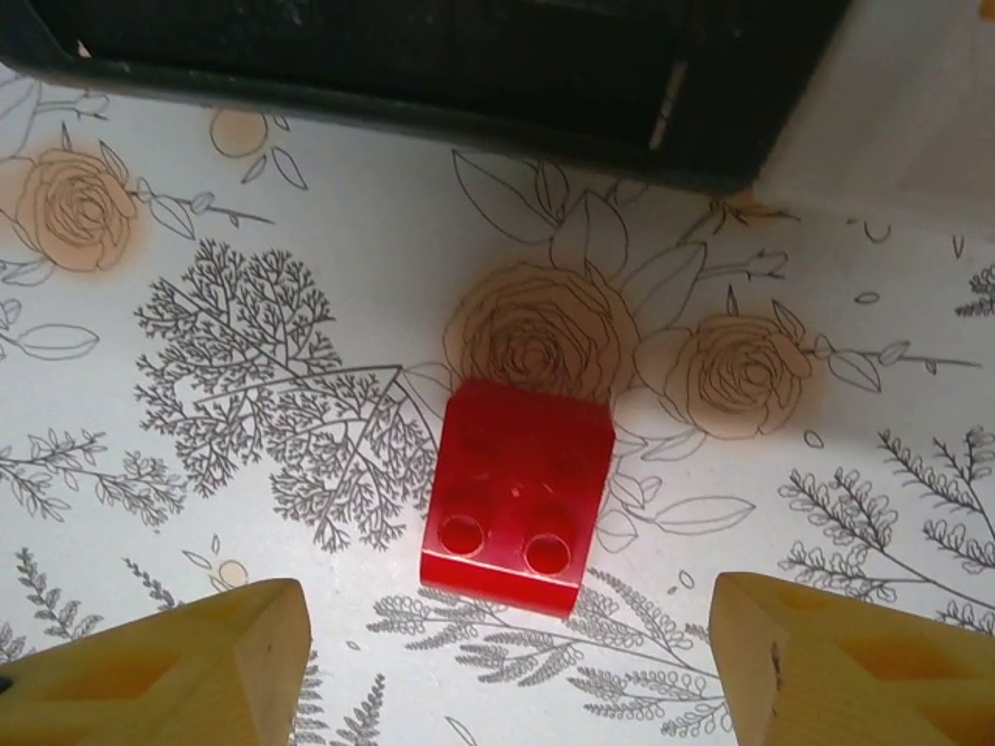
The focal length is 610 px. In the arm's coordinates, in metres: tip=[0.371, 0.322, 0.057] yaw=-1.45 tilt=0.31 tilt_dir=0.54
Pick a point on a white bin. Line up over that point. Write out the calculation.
White bin: at (918, 109)
Going straight down, the gripper lands at: (522, 546)
Error right in the image: about 0.052 m
Error up in the image: about 0.068 m
Image right, in the arm's axes = (cos(yaw), sin(yaw)) = (cos(-1.45), sin(-1.45)) = (0.121, -0.993)
Image up, in the arm's axes = (-sin(yaw), cos(yaw)) = (0.993, 0.121)
Move = error right * image right + error up * image up = 0.052 * (0.121, -0.993) + 0.068 * (0.993, 0.121) = (0.074, -0.043) m
Goal = tip + move = (0.371, 0.322) + (0.074, -0.043) = (0.445, 0.279) m
Distance to move = sqrt(0.074^2 + (-0.043)^2) = 0.086 m
Lined up before the move (within 0.02 m)? 0.086 >= 0.02, so no
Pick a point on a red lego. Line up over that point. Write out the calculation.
Red lego: at (518, 496)
Going straight down, the gripper lands at: (522, 546)
Error right in the image: about 0.000 m
Error up in the image: about 0.010 m
Image right, in the arm's axes = (cos(yaw), sin(yaw)) = (cos(-1.45), sin(-1.45)) = (0.121, -0.993)
Image up, in the arm's axes = (-sin(yaw), cos(yaw)) = (0.993, 0.121)
Move = error right * image right + error up * image up = 0.000 * (0.121, -0.993) + 0.010 * (0.993, 0.121) = (0.010, 0.001) m
Goal = tip + move = (0.371, 0.322) + (0.010, 0.001) = (0.381, 0.323) m
Distance to move = sqrt(0.010^2 + 0.001^2) = 0.010 m
Lined up before the move (within 0.02 m)? 0.010 < 0.02, so yes
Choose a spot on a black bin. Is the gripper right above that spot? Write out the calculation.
Black bin: at (389, 62)
Going straight down, the gripper lands at: (522, 546)
Error right in the image: about -0.015 m
Error up in the image: about 0.079 m
Image right, in the arm's axes = (cos(yaw), sin(yaw)) = (cos(-1.45), sin(-1.45)) = (0.121, -0.993)
Image up, in the arm's axes = (-sin(yaw), cos(yaw)) = (0.993, 0.121)
Move = error right * image right + error up * image up = -0.015 * (0.121, -0.993) + 0.079 * (0.993, 0.121) = (0.077, 0.024) m
Goal = tip + move = (0.371, 0.322) + (0.077, 0.024) = (0.448, 0.346) m
Distance to move = sqrt(0.077^2 + 0.024^2) = 0.081 m
Lined up (within 0.02 m)? 0.081 >= 0.02, so no
